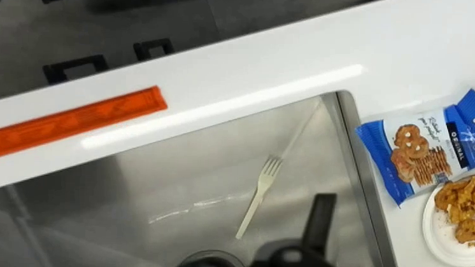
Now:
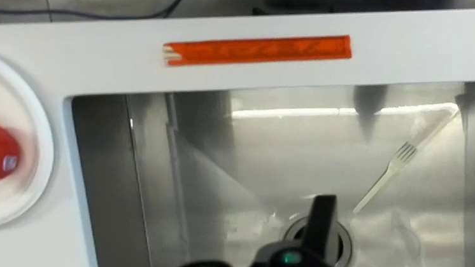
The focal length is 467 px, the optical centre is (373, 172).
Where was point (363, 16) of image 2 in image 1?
[165, 61]
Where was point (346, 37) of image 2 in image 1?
[154, 88]
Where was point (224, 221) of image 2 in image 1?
out of view
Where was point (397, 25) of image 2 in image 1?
[206, 62]
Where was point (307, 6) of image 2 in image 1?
[137, 4]
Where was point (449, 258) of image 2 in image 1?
[346, 251]
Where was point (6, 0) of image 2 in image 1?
out of view
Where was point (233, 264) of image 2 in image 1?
out of view
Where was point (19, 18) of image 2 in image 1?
out of view
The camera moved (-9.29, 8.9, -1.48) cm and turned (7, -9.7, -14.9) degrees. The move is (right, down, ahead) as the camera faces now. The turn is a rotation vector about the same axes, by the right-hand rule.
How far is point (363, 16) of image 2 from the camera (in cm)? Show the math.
Same point in image 1: (165, 61)
Lens distortion: small
Corrected for the turn = (165, 61) rotated by (-7, 9.7, 14.9) degrees = (282, 88)
Shift in x = 282 - 363 = -81 px
Pixels from centre = 282 - 373 = -91 px
Depth = (focal length * move right - pixels from centre * move ahead) / shift = (467 * (-9.29) - (-91) * (-1.48)) / (-81) = (-4338.43 - 134.68) / (-81) = -4473.11 / (-81) = 55.2 cm
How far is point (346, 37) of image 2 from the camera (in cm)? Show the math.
Same point in image 1: (154, 88)
Lens distortion: small
Corrected for the turn = (154, 88) rotated by (-7, 9.7, 14.9) degrees = (266, 109)
Shift in x = 266 - 346 = -80 px
Pixels from centre = 266 - 373 = -107 px
Depth = (focal length * move right - pixels from centre * move ahead) / shift = (467 * (-9.29) - (-107) * (-1.48)) / (-80) = (-4338.43 - 158.36) / (-80) = -4496.79 / (-80) = 56.2 cm
